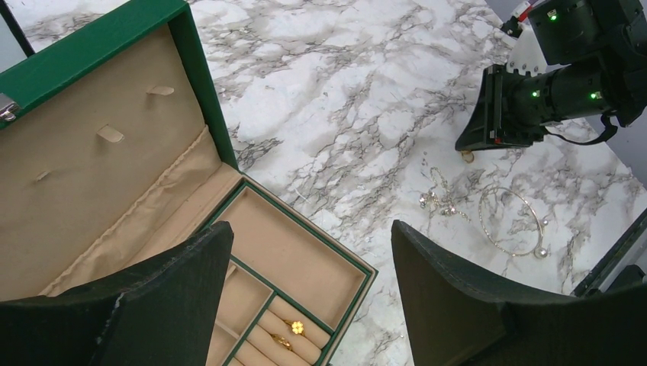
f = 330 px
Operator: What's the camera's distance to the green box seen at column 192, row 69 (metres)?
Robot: Approximately 0.227 meters
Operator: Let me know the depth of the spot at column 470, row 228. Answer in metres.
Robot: Approximately 0.451 meters
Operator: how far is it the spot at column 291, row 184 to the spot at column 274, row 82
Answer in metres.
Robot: Approximately 0.152 meters
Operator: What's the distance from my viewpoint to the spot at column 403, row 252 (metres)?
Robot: Approximately 0.126 meters
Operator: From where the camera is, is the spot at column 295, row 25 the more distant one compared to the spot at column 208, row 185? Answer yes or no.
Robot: Yes
